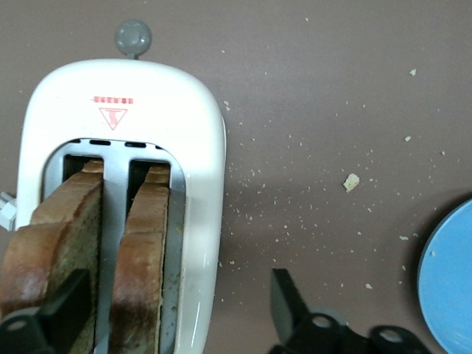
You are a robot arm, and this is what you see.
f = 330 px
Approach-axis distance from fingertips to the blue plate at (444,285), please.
About 17.6 cm, forward only.
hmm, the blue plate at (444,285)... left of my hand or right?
The answer is right.
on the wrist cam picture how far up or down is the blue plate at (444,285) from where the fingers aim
Estimate: 9.4 cm down.
